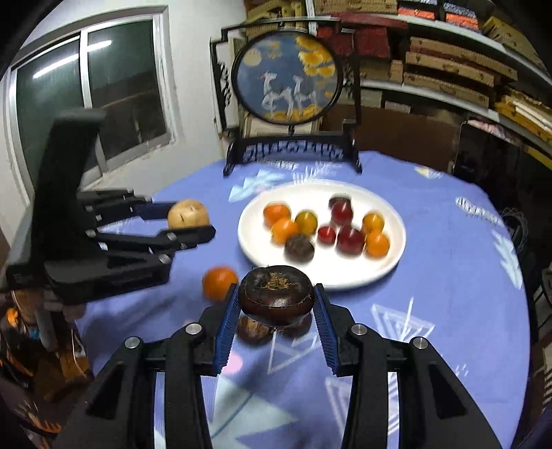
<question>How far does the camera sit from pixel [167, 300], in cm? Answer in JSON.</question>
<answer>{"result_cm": 25}</answer>
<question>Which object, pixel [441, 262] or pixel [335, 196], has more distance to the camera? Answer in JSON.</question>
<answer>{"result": "pixel [335, 196]"}</answer>
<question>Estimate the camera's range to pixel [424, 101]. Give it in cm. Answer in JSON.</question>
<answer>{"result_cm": 80}</answer>
